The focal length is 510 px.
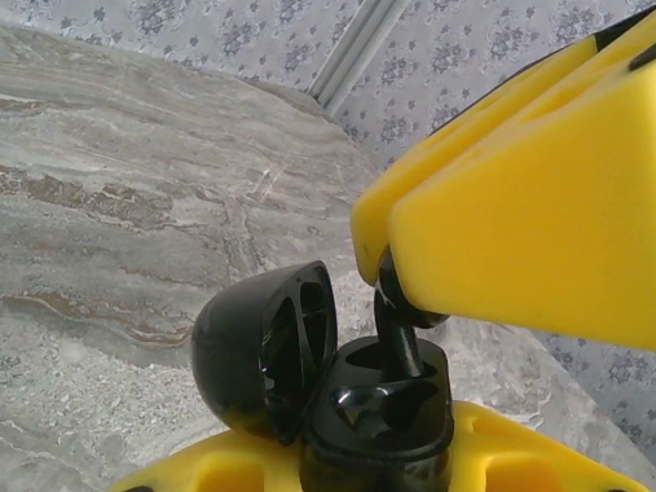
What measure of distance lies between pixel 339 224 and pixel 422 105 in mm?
318

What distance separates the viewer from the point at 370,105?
803 mm

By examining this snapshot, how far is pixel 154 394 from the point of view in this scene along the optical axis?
0.904 feet

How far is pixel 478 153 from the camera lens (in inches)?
2.51

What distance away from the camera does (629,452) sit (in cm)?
51.7

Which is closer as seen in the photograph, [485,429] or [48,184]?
[485,429]

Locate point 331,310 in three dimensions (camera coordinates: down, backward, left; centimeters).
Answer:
(1.3, -10.1, -0.1)

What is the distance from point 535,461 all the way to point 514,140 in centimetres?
4.3

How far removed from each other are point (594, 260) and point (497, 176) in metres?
0.015

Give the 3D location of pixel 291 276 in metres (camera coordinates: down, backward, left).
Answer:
(0.005, -0.082, 0.006)

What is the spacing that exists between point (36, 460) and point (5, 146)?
0.218m

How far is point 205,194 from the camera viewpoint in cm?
43.3

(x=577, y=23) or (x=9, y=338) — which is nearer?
(x=9, y=338)

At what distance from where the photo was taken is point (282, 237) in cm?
45.1

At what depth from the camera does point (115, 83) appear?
48.3cm

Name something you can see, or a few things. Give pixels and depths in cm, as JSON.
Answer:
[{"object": "black charging case", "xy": [374, 447], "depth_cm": 6.2}]

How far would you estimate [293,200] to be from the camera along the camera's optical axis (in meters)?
0.508

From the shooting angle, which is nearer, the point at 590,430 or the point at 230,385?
the point at 230,385
